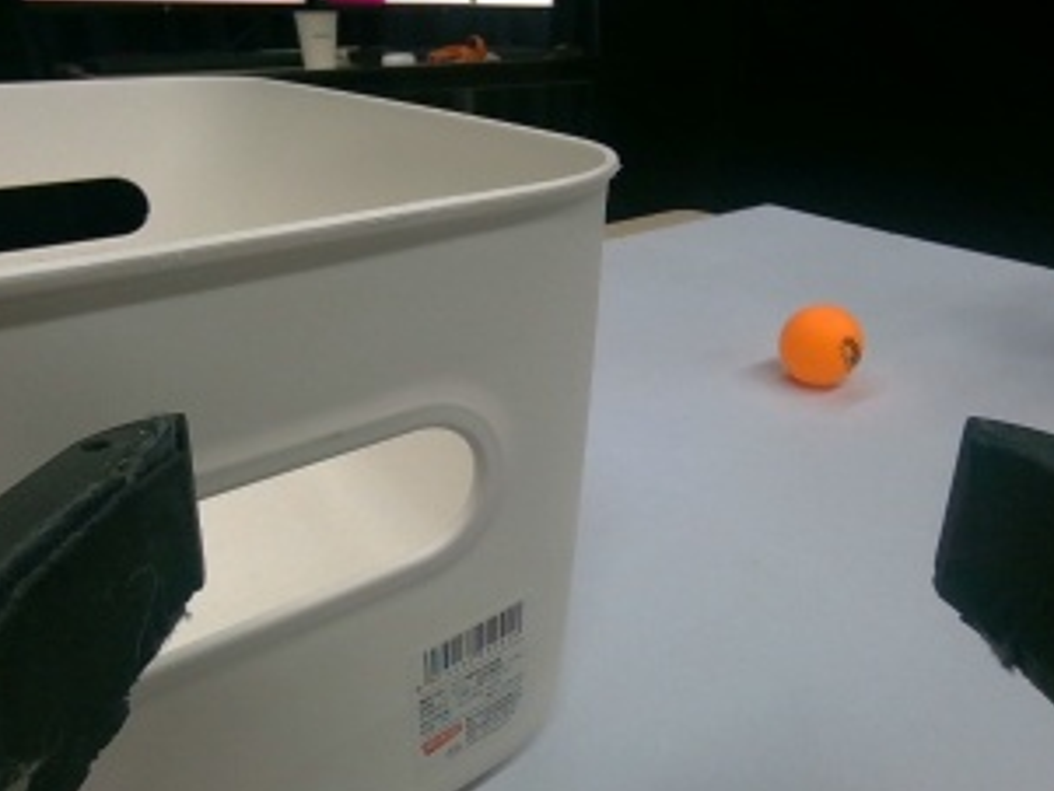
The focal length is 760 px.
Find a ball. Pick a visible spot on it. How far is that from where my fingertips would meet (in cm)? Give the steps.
Where the fingertips would meet: pixel (565, 442), depth ~ 11.4 cm
Ball: pixel (817, 344), depth ~ 37.7 cm
Forward = object depth - fingertip depth = 37.7 - 11.4 = 26.3 cm
Right of the fingertips ~ 14.7 cm
Down from the fingertips ~ -3.1 cm
Total distance = sqrt(forward**2 + right**2 + down**2) = sqrt(26.3**2 + 14.7**2 + (-3.1)**2) = 30.3 cm
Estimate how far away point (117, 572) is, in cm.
7.0
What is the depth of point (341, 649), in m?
0.15
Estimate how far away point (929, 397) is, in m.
0.39
